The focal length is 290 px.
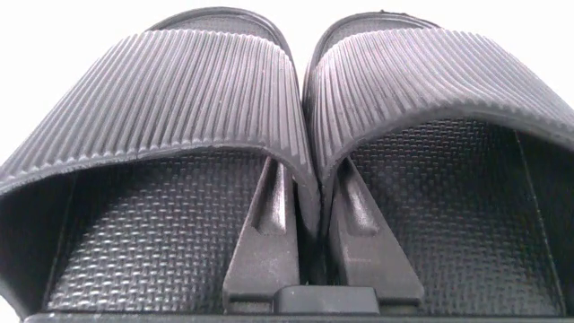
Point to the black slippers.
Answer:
(197, 90)

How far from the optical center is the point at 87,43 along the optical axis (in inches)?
11.08

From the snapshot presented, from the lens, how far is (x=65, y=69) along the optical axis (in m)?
0.268

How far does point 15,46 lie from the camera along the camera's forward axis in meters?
0.280
